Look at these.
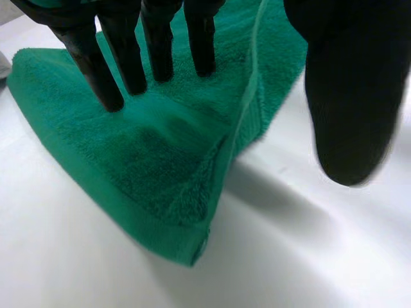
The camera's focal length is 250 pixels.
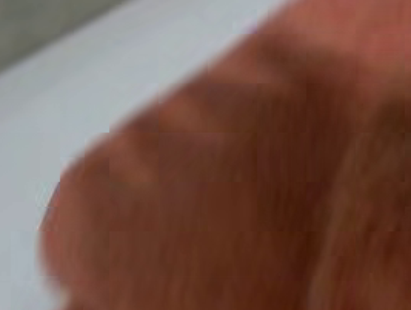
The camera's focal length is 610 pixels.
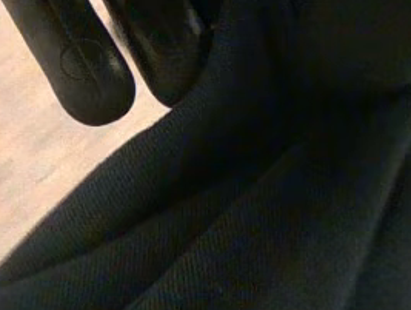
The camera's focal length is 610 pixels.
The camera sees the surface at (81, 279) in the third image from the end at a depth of 16.8 cm.
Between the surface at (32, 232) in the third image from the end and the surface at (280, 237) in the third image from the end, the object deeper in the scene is the surface at (32, 232) in the third image from the end.
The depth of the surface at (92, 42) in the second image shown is 56.7 cm.
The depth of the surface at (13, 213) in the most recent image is 51.0 cm.
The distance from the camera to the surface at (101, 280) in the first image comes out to 16.7 cm.
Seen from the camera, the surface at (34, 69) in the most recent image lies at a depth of 50.9 cm.
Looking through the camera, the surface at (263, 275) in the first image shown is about 15.4 cm away.
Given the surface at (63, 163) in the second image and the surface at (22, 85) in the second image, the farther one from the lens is the surface at (22, 85) in the second image.
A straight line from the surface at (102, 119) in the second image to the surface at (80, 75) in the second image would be 12.3 cm long.
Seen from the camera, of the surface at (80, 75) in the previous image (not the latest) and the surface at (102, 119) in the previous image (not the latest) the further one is the surface at (80, 75) in the previous image (not the latest).
